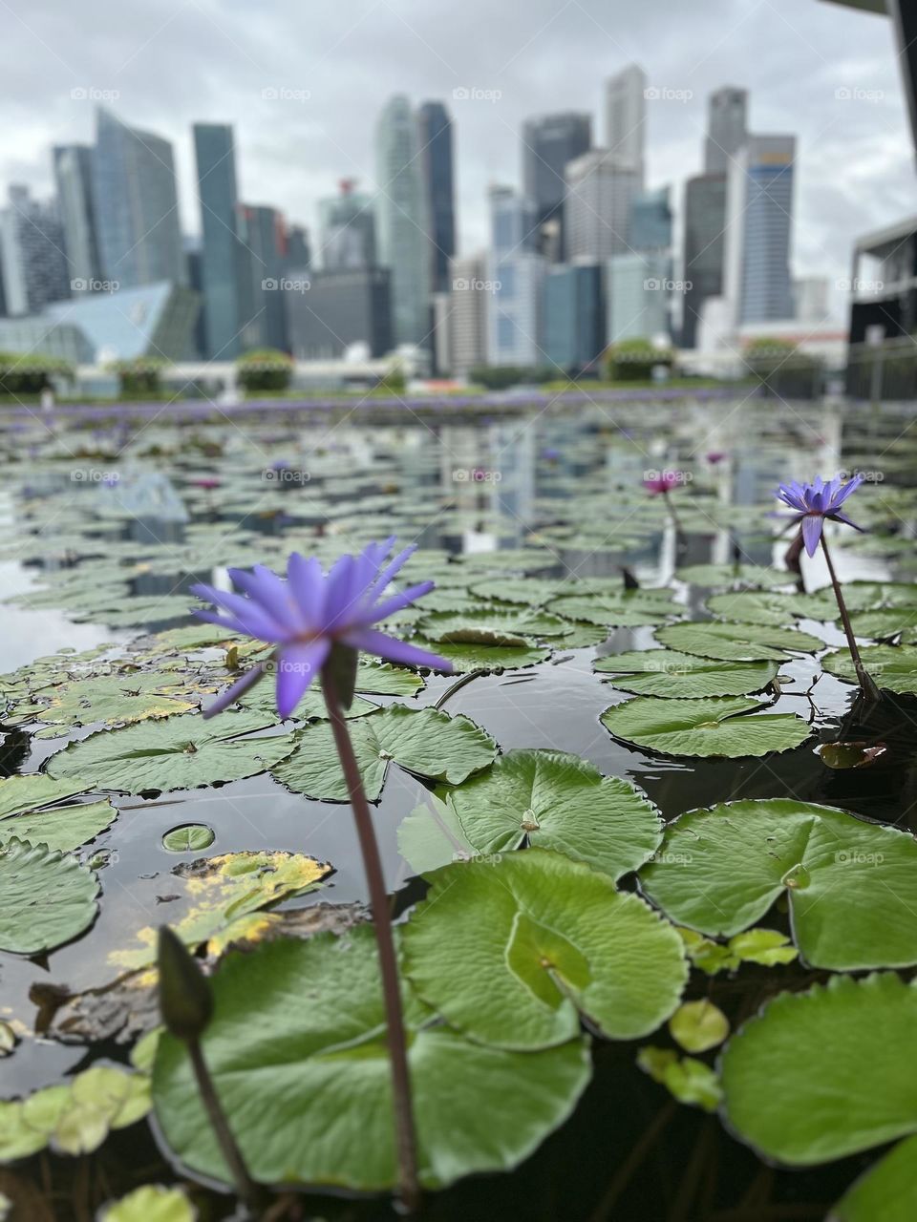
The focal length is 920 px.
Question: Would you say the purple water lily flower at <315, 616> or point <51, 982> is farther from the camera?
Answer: Point <51, 982>.

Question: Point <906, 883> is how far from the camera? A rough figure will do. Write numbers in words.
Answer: Twenty-four inches.

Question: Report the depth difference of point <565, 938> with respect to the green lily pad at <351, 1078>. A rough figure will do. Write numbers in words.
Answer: Four inches.

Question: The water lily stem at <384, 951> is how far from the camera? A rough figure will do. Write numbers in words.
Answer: Seventeen inches.

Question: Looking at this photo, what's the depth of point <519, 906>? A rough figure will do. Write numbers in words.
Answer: Twenty-three inches.

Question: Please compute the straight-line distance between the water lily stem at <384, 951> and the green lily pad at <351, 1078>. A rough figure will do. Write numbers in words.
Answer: Three inches.

